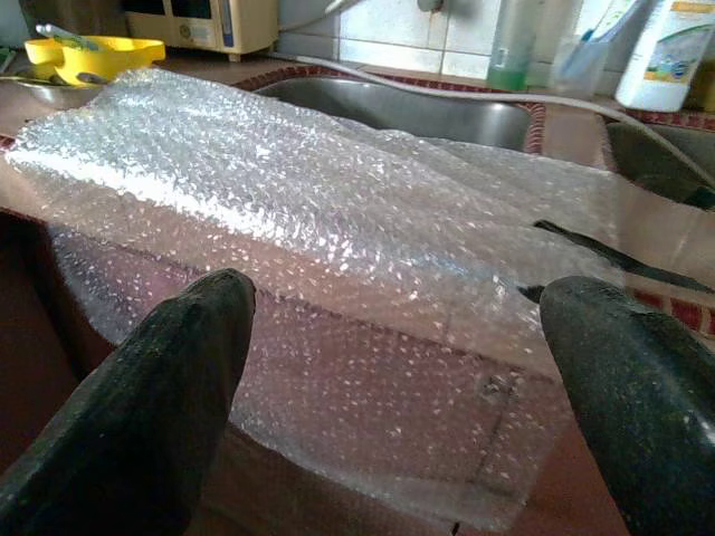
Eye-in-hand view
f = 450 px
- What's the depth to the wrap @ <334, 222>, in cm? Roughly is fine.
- about 29 centimetres
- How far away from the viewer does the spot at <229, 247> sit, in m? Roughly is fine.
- about 0.32 metres
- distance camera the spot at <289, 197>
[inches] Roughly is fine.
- about 12 inches
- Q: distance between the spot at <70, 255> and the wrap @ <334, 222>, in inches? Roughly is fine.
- about 12 inches
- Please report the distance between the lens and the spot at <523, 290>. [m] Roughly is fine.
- about 0.24 metres
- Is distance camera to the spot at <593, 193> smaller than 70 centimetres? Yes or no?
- yes
